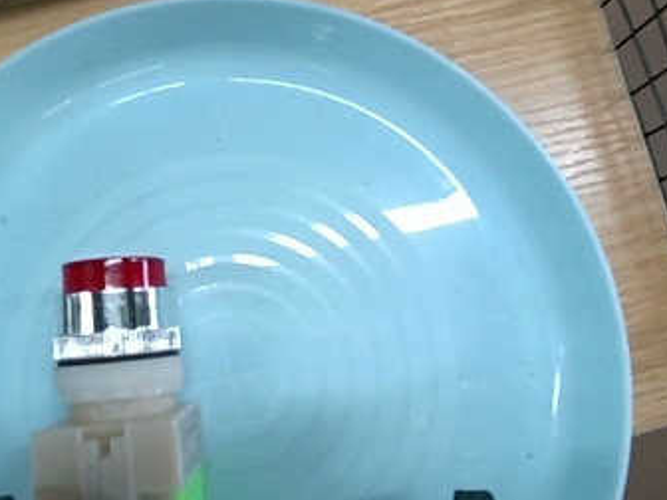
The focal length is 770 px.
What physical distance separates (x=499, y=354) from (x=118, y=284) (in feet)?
0.319

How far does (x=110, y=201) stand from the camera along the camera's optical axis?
193mm

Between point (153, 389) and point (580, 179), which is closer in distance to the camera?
point (153, 389)

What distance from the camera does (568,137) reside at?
0.685 ft

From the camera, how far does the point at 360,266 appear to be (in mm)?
200

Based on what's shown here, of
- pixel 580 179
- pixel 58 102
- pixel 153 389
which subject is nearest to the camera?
pixel 153 389

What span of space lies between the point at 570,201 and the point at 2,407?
0.149 m

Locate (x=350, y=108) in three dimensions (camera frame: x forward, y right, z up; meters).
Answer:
(0.200, 0.004, 0.037)

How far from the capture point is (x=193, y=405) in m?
0.175

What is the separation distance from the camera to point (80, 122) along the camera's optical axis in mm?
191

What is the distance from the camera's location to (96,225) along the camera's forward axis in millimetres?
193

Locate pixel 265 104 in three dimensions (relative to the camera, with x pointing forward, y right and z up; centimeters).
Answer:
(19.8, -1.8, 3.8)

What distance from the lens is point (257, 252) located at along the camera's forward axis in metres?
0.197

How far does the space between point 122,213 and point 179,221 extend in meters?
0.015

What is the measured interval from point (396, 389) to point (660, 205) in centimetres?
8.7

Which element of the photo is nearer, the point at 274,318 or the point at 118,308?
the point at 118,308

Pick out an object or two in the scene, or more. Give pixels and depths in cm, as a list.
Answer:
- red button (122, 435): 15.4 cm

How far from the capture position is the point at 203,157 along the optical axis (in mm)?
196
